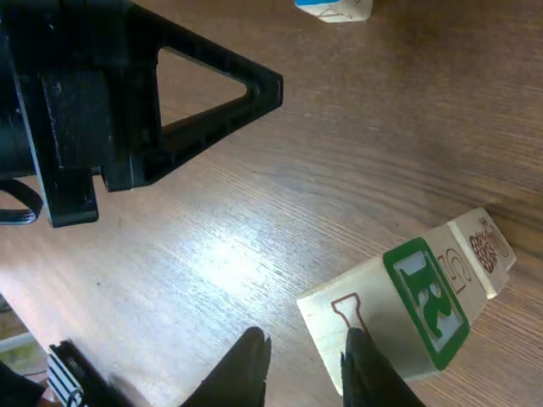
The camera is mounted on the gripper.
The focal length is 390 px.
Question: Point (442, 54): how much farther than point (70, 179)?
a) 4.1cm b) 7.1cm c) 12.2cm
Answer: b

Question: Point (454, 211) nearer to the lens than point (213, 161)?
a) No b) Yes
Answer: b

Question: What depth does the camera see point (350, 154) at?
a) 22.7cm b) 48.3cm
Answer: a

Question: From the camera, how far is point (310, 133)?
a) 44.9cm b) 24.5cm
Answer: b

